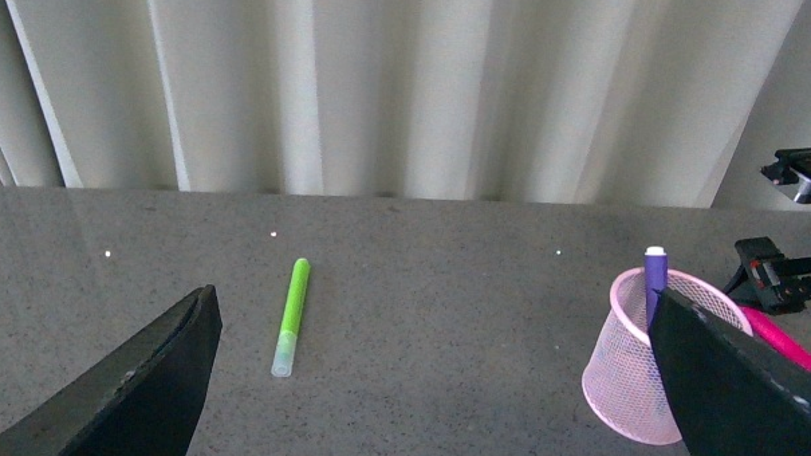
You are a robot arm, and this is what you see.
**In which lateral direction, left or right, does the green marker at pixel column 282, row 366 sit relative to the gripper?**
I'm going with left.

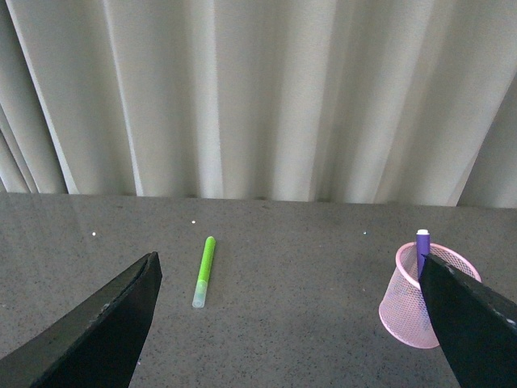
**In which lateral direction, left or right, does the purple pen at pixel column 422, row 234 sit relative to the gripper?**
I'm going with right.

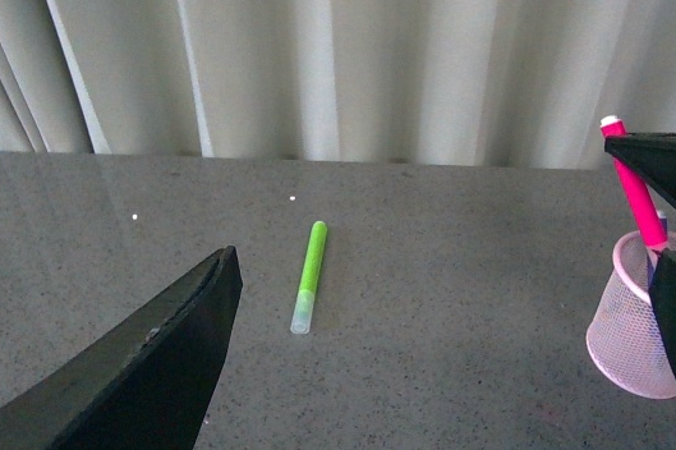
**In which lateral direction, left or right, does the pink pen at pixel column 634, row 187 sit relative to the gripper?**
I'm going with right.

